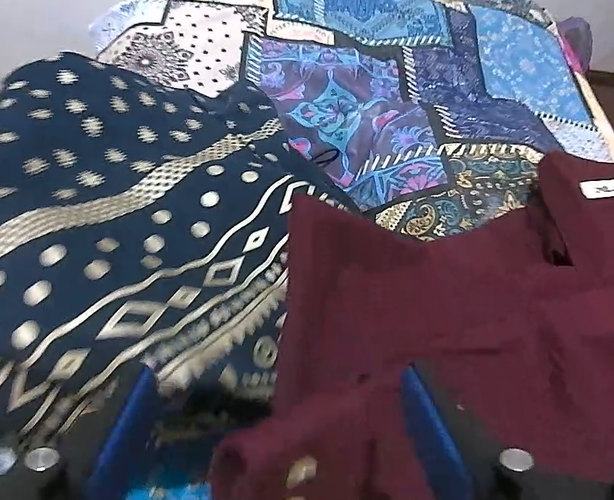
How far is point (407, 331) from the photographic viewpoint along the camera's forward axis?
21.1cm

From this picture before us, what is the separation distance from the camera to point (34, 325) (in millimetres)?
138

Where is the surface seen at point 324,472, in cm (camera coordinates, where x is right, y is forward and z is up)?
(0.8, 16.7, -9.0)

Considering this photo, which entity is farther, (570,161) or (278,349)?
(570,161)

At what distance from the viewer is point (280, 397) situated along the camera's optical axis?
170 millimetres

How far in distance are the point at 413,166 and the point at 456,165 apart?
0.123 ft

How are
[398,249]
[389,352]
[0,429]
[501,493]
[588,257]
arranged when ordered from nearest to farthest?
1. [501,493]
2. [0,429]
3. [389,352]
4. [398,249]
5. [588,257]

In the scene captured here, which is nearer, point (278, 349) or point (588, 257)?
point (278, 349)

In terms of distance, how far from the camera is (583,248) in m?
0.29

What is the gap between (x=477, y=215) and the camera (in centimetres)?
33.2

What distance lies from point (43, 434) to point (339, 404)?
0.12 meters

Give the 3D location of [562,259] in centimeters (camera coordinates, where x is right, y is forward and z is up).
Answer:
(18.5, 28.5, -0.6)

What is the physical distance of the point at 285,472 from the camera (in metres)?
0.16

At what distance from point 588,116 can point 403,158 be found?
423 millimetres

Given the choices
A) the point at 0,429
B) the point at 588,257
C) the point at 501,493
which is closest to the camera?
the point at 501,493

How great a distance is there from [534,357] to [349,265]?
0.13m

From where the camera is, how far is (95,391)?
0.14 m

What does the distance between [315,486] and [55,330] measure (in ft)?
0.39

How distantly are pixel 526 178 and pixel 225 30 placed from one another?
14.74 inches

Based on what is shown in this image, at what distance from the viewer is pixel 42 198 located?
0.18 meters

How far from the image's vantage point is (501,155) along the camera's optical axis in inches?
14.28

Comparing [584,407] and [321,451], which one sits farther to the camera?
[584,407]

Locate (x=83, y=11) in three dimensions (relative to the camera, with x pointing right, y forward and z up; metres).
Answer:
(-0.657, 1.079, 0.724)
